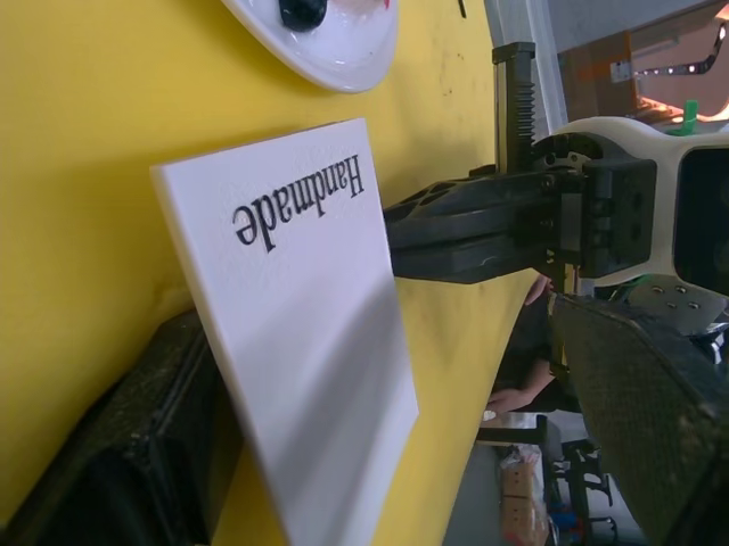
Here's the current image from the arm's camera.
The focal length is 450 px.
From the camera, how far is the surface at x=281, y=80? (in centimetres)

The depth is 10.9 cm.

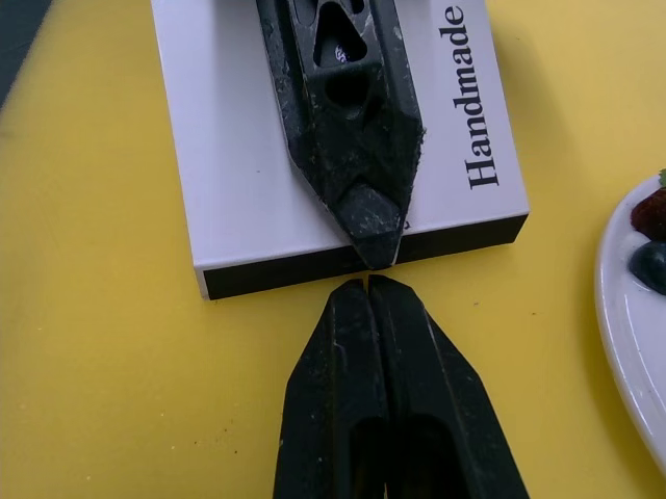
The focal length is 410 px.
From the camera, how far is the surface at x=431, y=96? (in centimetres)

The depth is 10.1 cm.

